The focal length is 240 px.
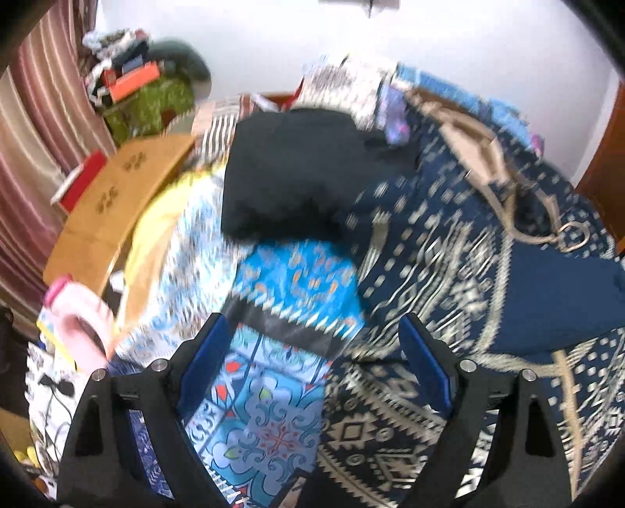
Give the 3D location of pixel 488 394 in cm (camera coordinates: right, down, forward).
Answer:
(5.6, 4.5, 5.1)

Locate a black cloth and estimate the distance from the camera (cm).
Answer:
(297, 176), 23.8 cm

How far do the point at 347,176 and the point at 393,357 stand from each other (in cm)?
18.0

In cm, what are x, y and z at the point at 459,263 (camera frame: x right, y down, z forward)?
(14.6, 1.2, 20.7)

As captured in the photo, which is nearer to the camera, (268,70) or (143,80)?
(143,80)

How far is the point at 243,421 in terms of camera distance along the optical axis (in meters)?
0.178

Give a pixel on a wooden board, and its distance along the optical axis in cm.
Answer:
(113, 211), 38.4 cm

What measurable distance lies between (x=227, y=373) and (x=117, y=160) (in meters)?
0.680

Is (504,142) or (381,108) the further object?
(381,108)

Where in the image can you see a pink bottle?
(74, 313)

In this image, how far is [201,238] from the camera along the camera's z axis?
0.255 m

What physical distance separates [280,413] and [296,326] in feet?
0.291

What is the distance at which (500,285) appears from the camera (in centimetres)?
18.8

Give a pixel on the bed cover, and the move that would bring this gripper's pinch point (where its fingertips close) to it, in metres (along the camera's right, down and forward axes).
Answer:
(297,281), offset (-0.017, -0.004, 0.123)

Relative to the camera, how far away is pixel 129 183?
0.427 meters

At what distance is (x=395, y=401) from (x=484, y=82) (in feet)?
5.343

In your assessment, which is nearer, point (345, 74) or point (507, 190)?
point (507, 190)

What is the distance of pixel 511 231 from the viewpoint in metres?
0.230

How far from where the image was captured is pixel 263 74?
1097 millimetres

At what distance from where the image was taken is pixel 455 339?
6.30 inches

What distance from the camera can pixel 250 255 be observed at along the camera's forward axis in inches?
10.58
